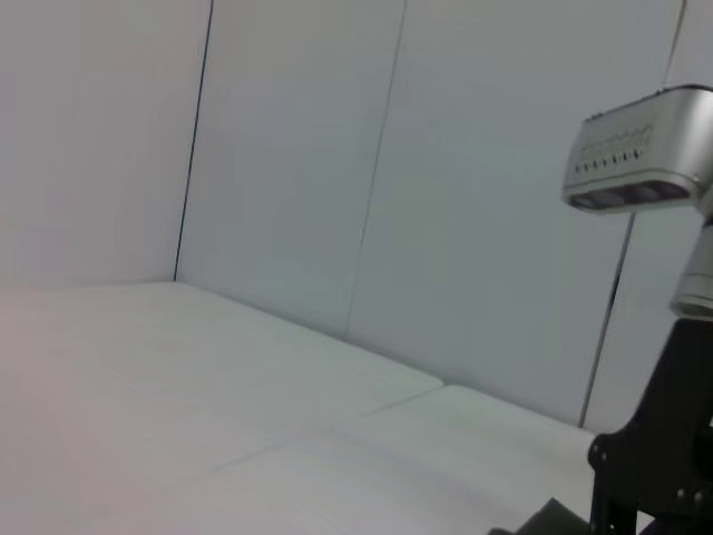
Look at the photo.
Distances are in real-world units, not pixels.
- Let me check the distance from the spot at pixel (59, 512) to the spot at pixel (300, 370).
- 41.4 centimetres
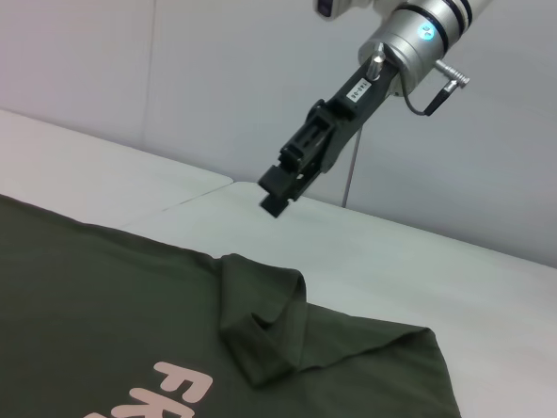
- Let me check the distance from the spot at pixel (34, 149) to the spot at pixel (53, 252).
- 36.8 centimetres
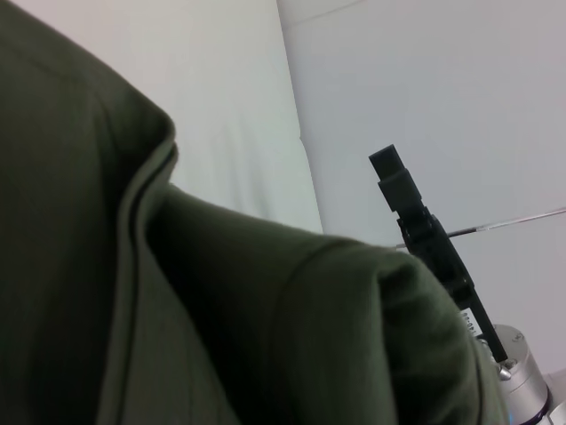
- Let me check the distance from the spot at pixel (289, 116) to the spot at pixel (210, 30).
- 25.6 centimetres
